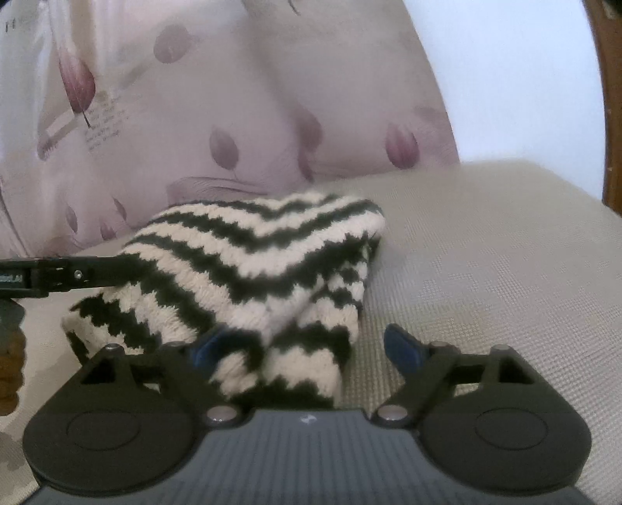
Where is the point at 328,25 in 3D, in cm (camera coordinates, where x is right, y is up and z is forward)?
(2.4, 34.0, 31.0)

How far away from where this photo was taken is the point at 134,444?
0.043m

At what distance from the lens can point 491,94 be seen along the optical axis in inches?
13.29

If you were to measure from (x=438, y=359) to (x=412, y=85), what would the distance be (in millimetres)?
418

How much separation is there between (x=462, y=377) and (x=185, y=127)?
21.05 inches

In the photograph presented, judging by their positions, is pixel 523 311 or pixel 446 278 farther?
pixel 446 278

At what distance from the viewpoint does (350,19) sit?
1.004 feet

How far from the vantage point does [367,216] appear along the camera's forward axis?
194 millimetres

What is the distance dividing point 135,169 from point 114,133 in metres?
0.092

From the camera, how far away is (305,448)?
49 millimetres

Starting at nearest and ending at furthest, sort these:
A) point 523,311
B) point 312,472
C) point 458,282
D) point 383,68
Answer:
point 312,472 → point 523,311 → point 458,282 → point 383,68

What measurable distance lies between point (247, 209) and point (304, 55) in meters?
0.279

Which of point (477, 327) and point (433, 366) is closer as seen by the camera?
point (433, 366)

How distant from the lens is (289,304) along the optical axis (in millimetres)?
138

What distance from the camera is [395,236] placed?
0.271m

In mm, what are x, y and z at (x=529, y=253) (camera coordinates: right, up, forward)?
(180, 10, 194)

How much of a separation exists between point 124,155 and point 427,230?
56.4 cm

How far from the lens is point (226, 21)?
330 millimetres

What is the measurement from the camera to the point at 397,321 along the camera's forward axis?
0.182 meters

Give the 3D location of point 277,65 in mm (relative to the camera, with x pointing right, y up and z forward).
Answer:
(-48, 285, 345)

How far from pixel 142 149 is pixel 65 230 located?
1.227 feet

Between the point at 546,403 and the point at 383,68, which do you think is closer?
the point at 546,403

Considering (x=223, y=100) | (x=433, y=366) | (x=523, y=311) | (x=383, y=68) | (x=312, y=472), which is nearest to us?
(x=312, y=472)
